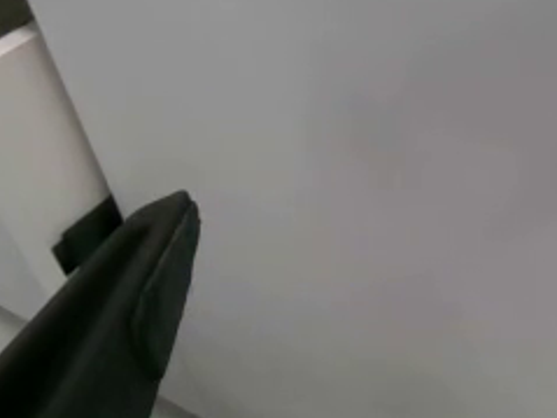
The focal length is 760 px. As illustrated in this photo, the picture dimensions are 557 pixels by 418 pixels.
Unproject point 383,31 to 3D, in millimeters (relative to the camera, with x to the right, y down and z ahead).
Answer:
(40, -67, 289)

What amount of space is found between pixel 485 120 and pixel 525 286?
0.086 meters

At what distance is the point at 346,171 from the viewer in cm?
35.8

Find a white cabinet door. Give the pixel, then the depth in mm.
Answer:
(395, 166), 333 mm

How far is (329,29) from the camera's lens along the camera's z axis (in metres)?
0.307

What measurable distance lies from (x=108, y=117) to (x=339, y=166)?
0.177 m

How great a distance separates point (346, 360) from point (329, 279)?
2.93 inches

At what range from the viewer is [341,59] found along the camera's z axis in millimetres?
314

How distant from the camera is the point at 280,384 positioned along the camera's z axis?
566 mm

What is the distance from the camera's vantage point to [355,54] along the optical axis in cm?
30.7

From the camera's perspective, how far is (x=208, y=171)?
1.453 ft

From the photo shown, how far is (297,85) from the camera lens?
343 mm

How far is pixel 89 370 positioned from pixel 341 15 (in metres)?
0.234

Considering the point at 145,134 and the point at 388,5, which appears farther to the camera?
the point at 145,134

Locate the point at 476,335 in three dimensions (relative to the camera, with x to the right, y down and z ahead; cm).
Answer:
(10.0, 6.4, 37.2)

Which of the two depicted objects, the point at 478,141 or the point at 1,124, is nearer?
the point at 478,141

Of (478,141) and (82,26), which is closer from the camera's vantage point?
(478,141)

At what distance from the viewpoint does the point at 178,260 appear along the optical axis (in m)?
0.116
